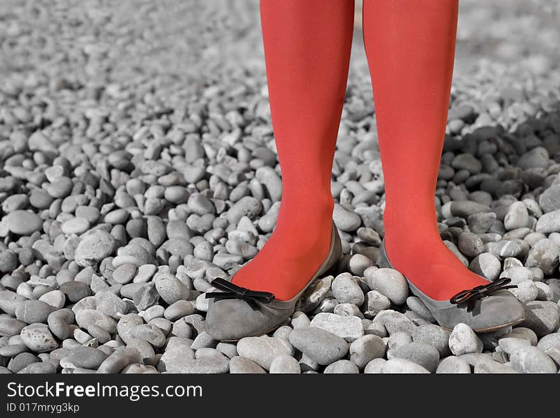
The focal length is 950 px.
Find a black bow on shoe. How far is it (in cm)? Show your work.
Position in the image: (239, 293)
Edges: (210, 284), (273, 299)
Size in the image = sqrt((273 - 210)^2 + (299 - 284)^2) = 65 px
Actual size ≈ 8.2 cm
Depth = focal length * actual size / size in the image = 950 * 8.2 / 65 = 119.8 cm
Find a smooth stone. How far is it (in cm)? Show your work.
Position in the image: (263, 349)
Edges: (237, 348), (293, 350)
Size in the image = sqrt((293 - 237)^2 + (350 - 348)^2) = 56 px
Actual size ≈ 6.9 cm
Depth = focal length * actual size / size in the image = 950 * 6.9 / 56 = 117.1 cm
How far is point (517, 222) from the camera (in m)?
1.47
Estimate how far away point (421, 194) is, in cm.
126.3
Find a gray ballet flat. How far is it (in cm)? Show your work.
Position in the image: (471, 303)
Edges: (377, 264), (524, 319)
Size in the image = sqrt((524 - 377)^2 + (319 - 264)^2) = 157 px
Actual size ≈ 19.2 cm
Depth = focal length * actual size / size in the image = 950 * 19.2 / 157 = 116.2 cm
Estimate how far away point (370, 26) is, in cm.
122.3
